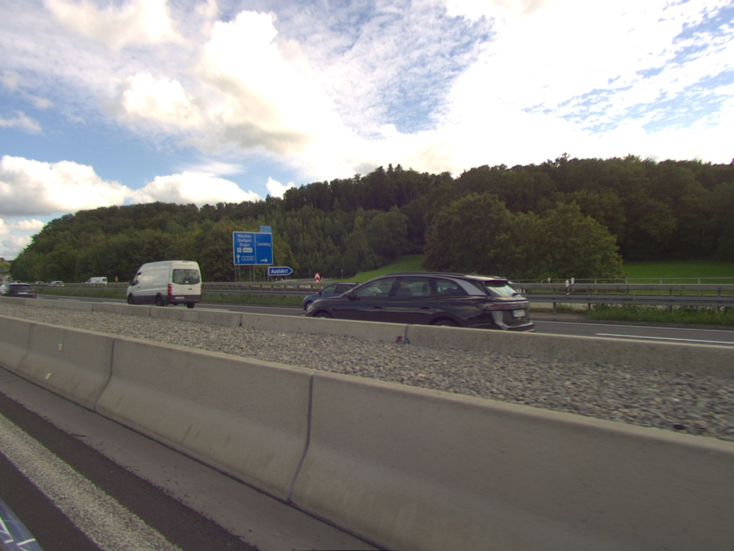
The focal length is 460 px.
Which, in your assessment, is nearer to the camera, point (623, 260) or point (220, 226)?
point (623, 260)

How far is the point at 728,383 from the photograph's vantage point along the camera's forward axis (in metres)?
3.40

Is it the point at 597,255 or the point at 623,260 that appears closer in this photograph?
the point at 597,255

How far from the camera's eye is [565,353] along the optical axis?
14.8ft

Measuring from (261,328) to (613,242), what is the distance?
36.5 metres

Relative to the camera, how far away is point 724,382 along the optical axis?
11.3 feet

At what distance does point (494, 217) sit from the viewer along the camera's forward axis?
42268mm

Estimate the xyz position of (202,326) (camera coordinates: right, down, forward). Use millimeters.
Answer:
(-2914, 877, 7967)

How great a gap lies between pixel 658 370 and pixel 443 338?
2145 millimetres

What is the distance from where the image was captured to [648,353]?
409 centimetres

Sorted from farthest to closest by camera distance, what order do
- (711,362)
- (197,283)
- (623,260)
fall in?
(623,260) > (197,283) > (711,362)

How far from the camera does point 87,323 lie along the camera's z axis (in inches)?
358

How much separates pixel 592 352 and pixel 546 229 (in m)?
40.4

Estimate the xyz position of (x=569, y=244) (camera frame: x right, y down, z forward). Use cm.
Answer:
(1613, -236, 3717)

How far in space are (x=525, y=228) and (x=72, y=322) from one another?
125 ft

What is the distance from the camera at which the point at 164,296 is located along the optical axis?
23.9m

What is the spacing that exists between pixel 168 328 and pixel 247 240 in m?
52.6

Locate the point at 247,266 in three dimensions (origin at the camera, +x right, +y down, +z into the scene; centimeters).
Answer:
(-1540, -116, 5827)

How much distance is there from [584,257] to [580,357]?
36311 millimetres

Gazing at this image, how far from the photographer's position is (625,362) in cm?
417

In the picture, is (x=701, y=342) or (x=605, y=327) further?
(x=605, y=327)

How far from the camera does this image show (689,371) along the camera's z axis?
148 inches

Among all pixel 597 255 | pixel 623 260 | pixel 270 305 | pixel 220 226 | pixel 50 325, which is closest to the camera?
pixel 50 325
